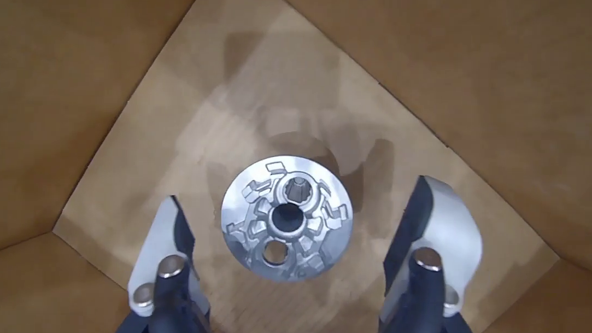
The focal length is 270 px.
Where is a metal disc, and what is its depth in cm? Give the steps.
Pixel: (287, 225)
Opposite edges: (221, 218), (352, 218)
Span in the image = 352 - 221 = 131 px
Physical span ≈ 6.0 cm
Distance from the camera = focal length · physical span / span in the image = 270 · 6.0 / 131 = 12.4 cm
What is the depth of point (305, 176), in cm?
11.7
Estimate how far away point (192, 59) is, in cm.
16.1
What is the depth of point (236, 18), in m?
0.156
